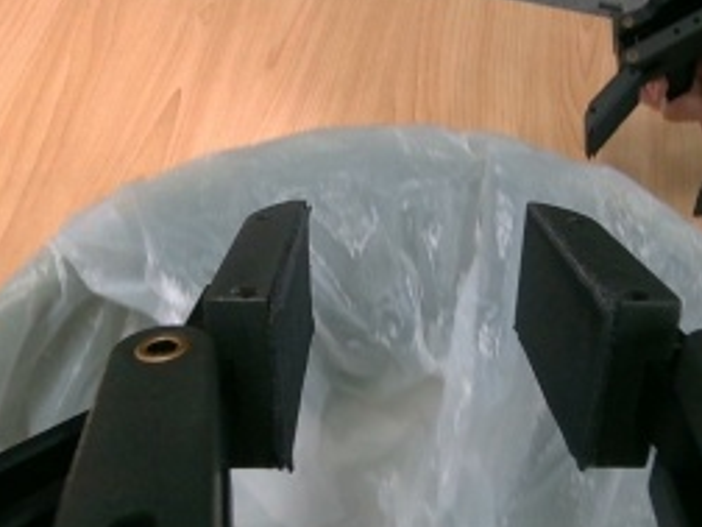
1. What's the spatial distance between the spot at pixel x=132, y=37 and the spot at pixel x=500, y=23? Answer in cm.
Just about 27 cm.
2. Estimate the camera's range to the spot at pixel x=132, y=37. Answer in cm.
I'd say 43 cm.
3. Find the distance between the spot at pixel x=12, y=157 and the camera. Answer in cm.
The spot at pixel x=12, y=157 sits about 39 cm away.
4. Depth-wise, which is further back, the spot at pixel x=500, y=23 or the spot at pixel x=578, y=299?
It would be the spot at pixel x=500, y=23.
